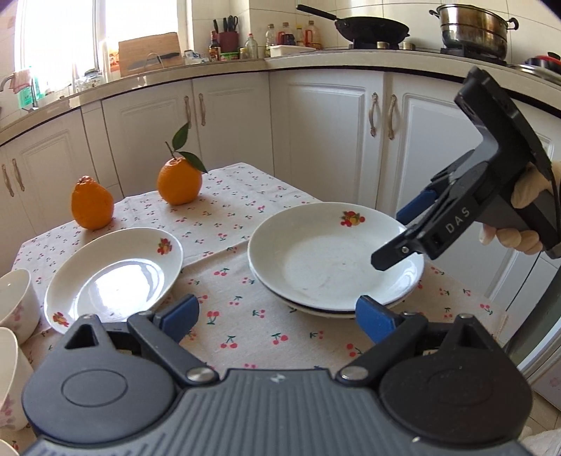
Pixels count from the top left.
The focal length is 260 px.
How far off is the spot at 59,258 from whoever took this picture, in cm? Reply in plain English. Approximately 31.0cm.
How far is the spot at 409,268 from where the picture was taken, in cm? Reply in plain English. About 23.6cm from the camera.
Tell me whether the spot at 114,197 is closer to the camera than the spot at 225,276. No.
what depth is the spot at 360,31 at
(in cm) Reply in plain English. Roughly 72.9cm.
